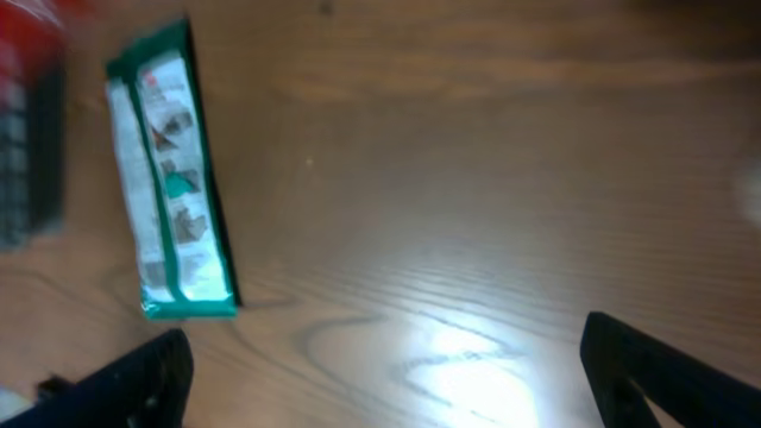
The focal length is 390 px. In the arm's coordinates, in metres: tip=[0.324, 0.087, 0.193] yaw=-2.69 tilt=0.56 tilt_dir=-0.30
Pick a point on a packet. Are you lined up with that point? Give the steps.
Packet: pixel (151, 89)
Where the gripper would land: (493, 246)
Offset right in the picture: about -0.329 m
Offset up in the picture: about 0.140 m
Picture right, in the arm's axes = (cos(yaw), sin(yaw)) = (cos(-2.69), sin(-2.69)) = (-0.900, -0.436)
Picture up, in the arm's axes = (-sin(yaw), cos(yaw)) = (0.436, -0.900)
Move = offset right * picture right + offset up * picture up = -0.329 * (-0.900, -0.436) + 0.140 * (0.436, -0.900) = (0.357, 0.017) m
Target = tip + move = (0.324, 0.087) + (0.357, 0.017) = (0.681, 0.104) m
Length of the move = sqrt(0.357^2 + 0.017^2) = 0.357 m
Lined up (within 0.02 m)? 0.357 >= 0.02, so no
